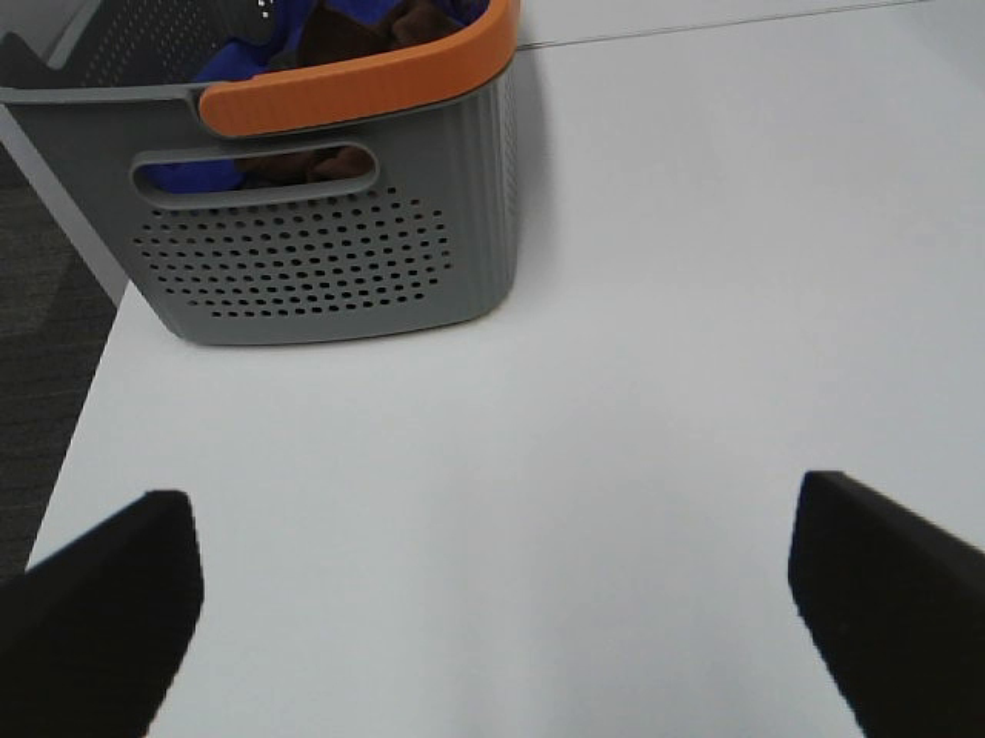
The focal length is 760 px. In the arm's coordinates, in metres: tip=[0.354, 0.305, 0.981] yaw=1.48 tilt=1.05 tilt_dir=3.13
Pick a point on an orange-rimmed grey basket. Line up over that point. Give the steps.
Orange-rimmed grey basket: pixel (402, 246)
Going straight down, the gripper lands: below the image
Offset right in the image ~ -0.066 m
Offset up in the image ~ 0.252 m
Image right, in the arm's axes = (cos(yaw), sin(yaw)) = (cos(1.48), sin(1.48)) = (0.091, 0.996)
Image up, in the arm's axes = (-sin(yaw), cos(yaw)) = (-0.996, 0.091)
Move = offset right * image right + offset up * image up = -0.066 * (0.091, 0.996) + 0.252 * (-0.996, 0.091) = (-0.257, -0.043) m
Target = tip + move = (0.354, 0.305) + (-0.257, -0.043) = (0.097, 0.262) m
Length of the move = sqrt((-0.257)**2 + (-0.043)**2) = 0.261 m
Lined up before moving (within 0.02 m)? 0.261 >= 0.02, so no
